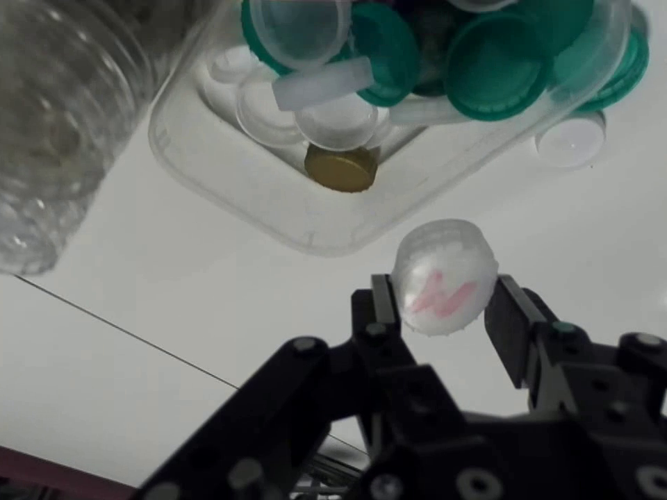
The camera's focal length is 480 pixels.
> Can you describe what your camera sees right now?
Black gripper jaws hold a whitish cap with pink marks above a white surface, near a translucent container of green, clear and gold caps, with a clear ridged plastic bottle at the left.
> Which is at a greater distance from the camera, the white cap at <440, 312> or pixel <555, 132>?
pixel <555, 132>
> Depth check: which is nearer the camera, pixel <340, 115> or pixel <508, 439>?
pixel <508, 439>
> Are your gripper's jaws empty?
No, they are holding a whitish cap with pink marks on it.
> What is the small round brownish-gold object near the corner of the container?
A bottle cap.
